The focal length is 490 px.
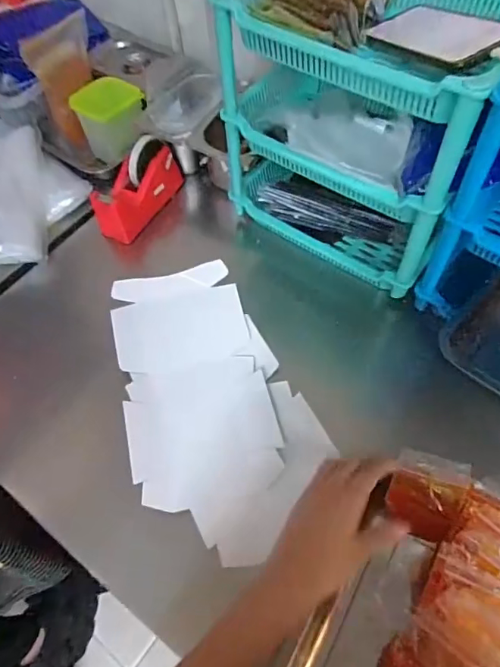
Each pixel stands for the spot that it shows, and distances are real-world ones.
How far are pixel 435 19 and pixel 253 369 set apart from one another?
479 mm

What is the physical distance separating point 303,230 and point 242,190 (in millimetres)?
111

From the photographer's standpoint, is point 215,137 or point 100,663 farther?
point 100,663

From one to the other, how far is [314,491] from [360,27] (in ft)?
1.618

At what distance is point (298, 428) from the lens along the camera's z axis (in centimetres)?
58.6

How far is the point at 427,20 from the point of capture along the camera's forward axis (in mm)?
587

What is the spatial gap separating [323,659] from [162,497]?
0.749ft

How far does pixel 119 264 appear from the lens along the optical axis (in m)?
0.843

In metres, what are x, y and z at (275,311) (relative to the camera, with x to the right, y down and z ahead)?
(0.048, -0.041, 0.927)

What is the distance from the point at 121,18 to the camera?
962 millimetres

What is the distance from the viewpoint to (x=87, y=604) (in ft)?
3.838

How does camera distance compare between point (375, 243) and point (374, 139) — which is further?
point (375, 243)

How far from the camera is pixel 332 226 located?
742 millimetres

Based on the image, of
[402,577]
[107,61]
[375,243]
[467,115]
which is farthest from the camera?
[107,61]

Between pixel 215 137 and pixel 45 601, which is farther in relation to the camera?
pixel 45 601

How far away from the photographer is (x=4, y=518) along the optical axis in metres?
0.749

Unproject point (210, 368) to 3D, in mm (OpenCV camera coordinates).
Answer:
(-51, 46, 644)

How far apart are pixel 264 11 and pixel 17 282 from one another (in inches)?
20.33

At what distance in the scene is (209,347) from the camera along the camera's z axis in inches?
25.97

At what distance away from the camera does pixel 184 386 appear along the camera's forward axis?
2.068ft

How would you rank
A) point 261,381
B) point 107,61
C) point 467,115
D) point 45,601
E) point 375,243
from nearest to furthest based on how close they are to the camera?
point 467,115 < point 261,381 < point 375,243 < point 107,61 < point 45,601

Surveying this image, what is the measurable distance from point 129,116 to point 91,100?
9.3 centimetres

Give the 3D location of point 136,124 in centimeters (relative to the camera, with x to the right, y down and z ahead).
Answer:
(-18.6, -34.3, 80.4)
